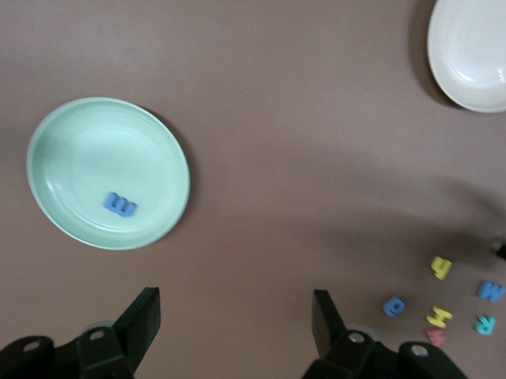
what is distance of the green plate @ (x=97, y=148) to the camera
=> ~15.8 in.
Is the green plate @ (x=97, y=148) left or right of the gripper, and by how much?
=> 7.8 in left.
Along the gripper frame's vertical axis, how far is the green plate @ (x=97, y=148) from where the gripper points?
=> 3.9 in up.
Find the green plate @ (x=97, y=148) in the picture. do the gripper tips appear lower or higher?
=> Lower.
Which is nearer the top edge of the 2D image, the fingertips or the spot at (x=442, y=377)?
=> The fingertips.
